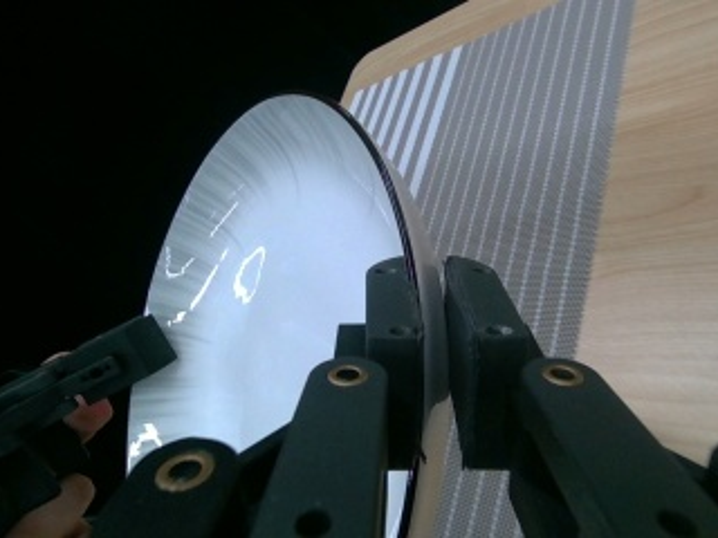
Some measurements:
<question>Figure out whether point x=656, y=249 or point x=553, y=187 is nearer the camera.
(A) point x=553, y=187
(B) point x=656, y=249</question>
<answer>(B) point x=656, y=249</answer>
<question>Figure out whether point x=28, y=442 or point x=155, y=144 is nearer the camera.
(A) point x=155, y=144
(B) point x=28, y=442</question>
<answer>(B) point x=28, y=442</answer>
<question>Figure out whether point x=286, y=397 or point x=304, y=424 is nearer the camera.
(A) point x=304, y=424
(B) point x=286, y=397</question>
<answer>(A) point x=304, y=424</answer>
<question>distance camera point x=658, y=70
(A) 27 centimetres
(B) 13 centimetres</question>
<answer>(A) 27 centimetres</answer>
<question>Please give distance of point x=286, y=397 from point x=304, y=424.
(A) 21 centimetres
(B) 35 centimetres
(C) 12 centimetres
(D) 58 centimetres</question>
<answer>(C) 12 centimetres</answer>
